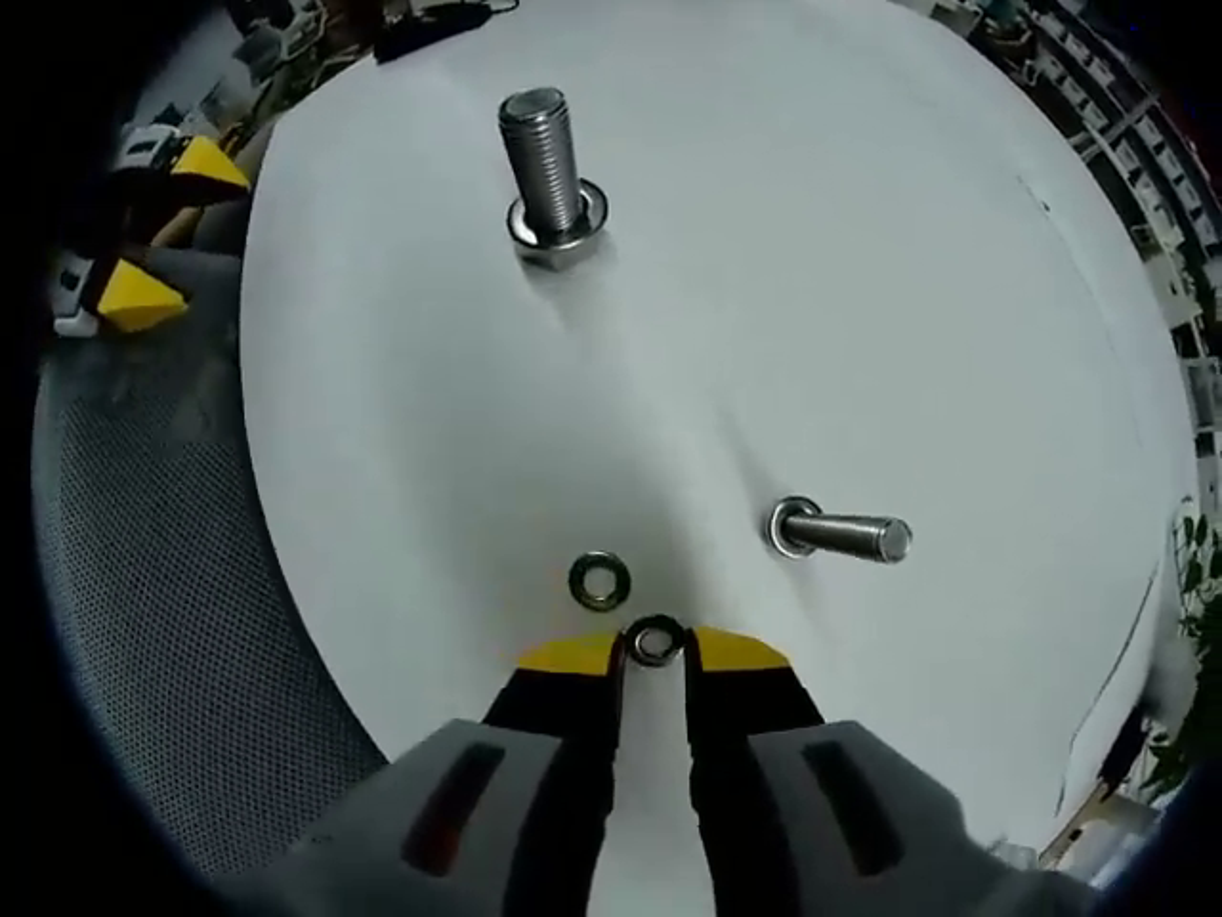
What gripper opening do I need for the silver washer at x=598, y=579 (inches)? Approx. 0.8 in.
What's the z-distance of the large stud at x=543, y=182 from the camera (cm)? Approx. 9.8 cm.
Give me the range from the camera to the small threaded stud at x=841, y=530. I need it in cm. Approx. 8.6 cm.
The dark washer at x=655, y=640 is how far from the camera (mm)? Approx. 121 mm.
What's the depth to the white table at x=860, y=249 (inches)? Approx. 5.5 in.
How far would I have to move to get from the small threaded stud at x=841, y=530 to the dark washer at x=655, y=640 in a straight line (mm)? Approx. 69 mm.
